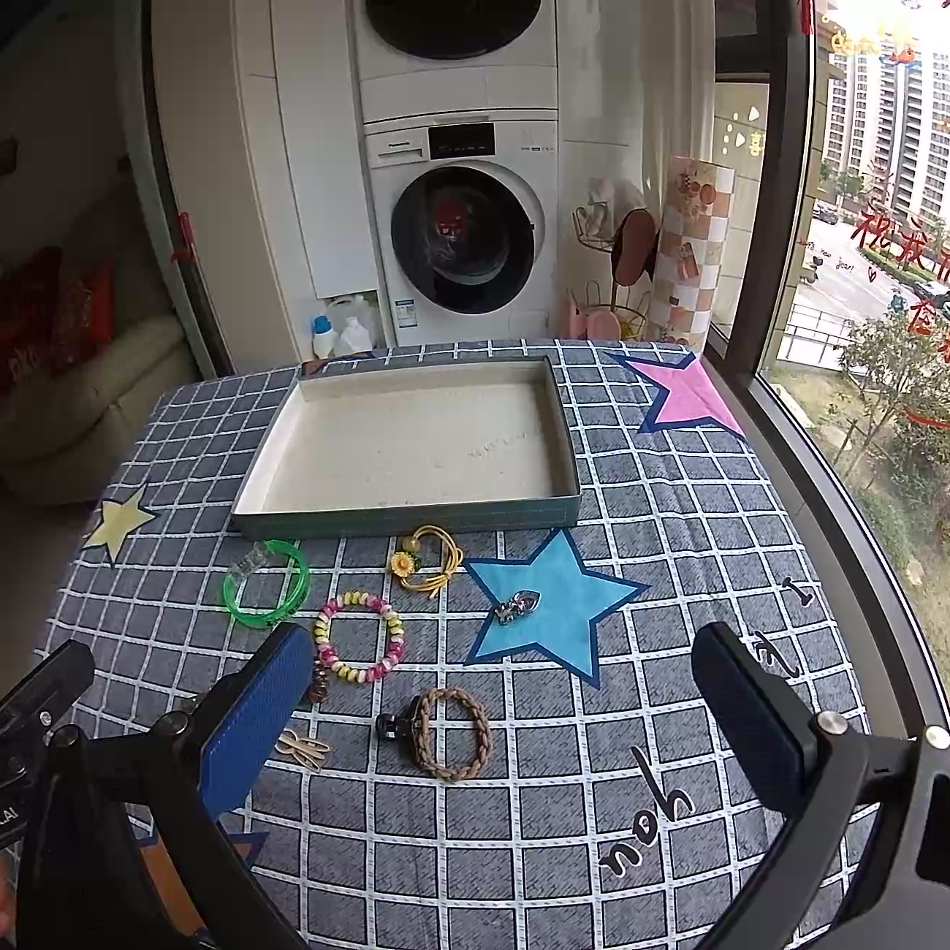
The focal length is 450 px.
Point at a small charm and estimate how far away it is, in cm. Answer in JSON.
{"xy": [516, 606], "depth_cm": 30.4}
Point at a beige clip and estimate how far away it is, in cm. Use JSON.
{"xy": [302, 749], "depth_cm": 23.6}
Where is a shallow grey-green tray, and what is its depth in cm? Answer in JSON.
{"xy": [403, 515], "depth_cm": 33.4}
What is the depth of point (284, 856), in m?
0.186
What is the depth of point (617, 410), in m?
0.456
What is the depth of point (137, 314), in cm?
106.7
